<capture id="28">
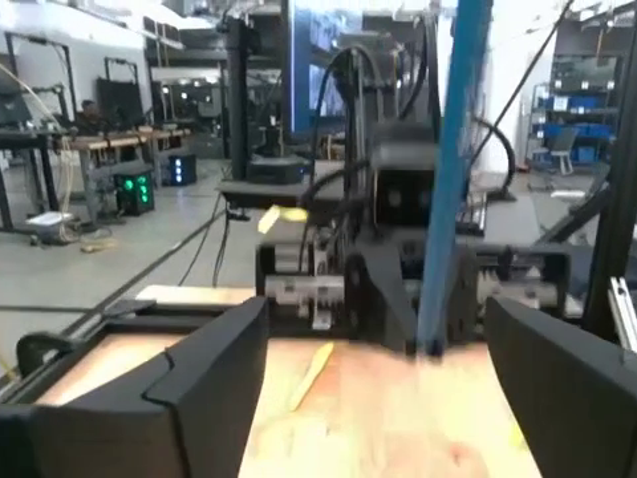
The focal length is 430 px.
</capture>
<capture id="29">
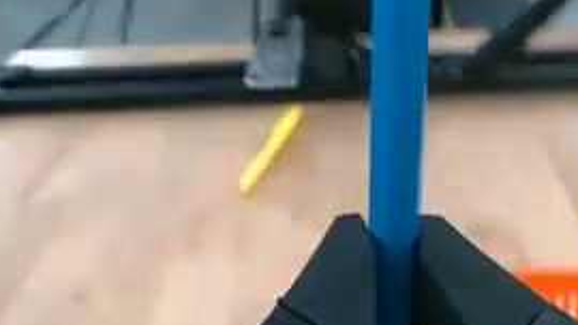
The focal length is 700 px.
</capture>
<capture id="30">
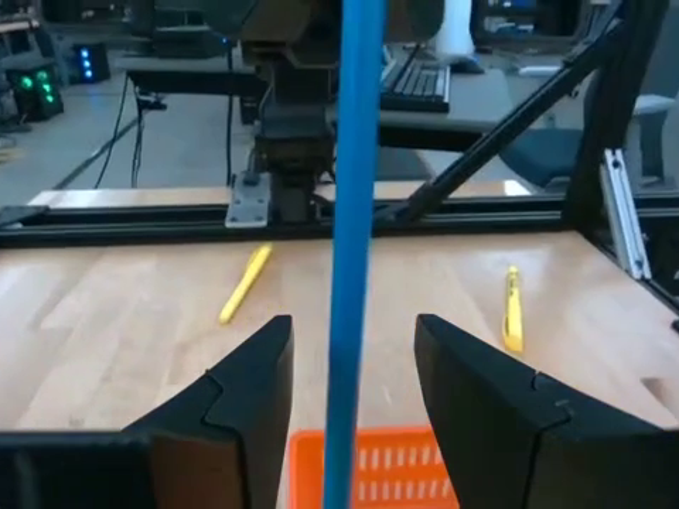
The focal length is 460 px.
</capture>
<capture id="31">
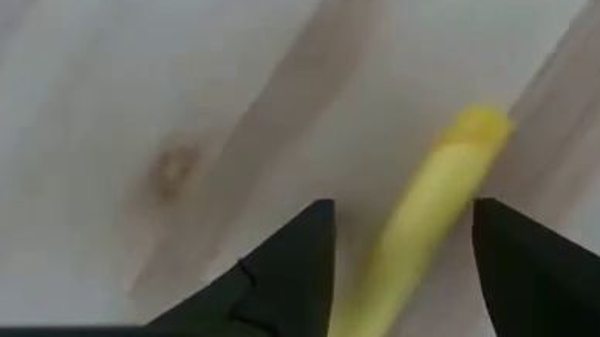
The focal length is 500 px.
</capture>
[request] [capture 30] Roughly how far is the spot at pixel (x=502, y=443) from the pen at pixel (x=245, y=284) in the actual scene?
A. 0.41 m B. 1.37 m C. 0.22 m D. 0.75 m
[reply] A
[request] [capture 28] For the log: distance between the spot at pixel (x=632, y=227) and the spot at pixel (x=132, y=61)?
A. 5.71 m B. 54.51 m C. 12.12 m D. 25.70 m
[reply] A
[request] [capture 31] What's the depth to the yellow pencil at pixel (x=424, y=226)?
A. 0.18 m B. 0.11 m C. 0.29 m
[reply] B
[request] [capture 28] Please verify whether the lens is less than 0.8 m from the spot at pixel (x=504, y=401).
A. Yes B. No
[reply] A
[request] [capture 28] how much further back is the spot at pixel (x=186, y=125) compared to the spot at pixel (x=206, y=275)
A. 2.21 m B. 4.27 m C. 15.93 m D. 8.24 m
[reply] A
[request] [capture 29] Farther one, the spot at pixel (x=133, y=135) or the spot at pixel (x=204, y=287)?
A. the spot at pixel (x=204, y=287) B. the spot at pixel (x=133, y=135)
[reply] B
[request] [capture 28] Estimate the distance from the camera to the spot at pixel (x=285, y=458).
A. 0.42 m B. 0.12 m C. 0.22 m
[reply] A
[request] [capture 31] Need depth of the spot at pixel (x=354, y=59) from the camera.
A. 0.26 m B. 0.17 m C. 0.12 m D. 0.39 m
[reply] C
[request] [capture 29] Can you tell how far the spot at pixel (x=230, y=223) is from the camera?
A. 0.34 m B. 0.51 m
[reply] B
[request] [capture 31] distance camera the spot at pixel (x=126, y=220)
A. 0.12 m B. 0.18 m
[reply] A
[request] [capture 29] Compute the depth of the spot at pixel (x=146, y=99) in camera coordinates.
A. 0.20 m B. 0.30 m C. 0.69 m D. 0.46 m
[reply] C
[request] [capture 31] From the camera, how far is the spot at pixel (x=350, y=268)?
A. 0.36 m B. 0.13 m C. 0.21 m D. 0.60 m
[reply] B
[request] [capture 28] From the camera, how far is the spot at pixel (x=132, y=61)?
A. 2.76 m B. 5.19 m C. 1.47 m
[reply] B
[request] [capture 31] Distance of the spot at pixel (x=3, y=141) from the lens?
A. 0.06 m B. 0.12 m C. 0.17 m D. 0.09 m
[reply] B
